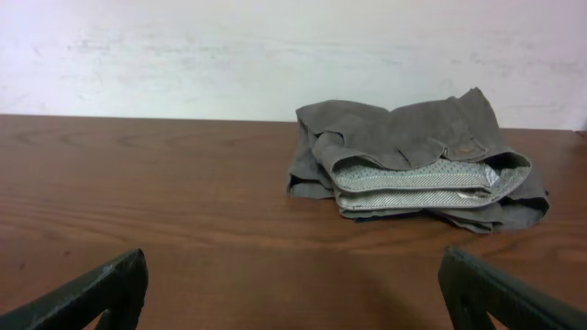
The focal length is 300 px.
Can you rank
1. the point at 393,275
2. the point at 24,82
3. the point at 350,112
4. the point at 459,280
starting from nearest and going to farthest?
the point at 459,280 < the point at 393,275 < the point at 350,112 < the point at 24,82

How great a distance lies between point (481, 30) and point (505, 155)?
0.282 meters

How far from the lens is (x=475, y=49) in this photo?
1.764 feet

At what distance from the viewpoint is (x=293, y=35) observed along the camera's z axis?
1.758ft

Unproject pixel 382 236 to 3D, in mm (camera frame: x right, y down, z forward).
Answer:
(105, 84, 340)

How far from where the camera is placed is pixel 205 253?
31.7 cm

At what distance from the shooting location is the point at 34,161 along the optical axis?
1.550 ft

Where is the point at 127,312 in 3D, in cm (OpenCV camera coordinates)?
(-4.7, 4.3, 8.6)

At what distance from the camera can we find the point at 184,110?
0.619 meters

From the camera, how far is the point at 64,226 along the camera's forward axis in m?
0.347

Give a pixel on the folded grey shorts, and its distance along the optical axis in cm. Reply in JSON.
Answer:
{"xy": [413, 147], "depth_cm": 37.2}

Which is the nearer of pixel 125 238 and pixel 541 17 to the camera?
pixel 125 238

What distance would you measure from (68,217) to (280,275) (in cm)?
27.4

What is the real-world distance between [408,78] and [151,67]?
497mm

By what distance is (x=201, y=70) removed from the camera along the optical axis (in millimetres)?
575

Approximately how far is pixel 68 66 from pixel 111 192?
1.153 feet

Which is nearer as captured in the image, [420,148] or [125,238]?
[125,238]

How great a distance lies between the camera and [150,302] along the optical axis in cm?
26.7
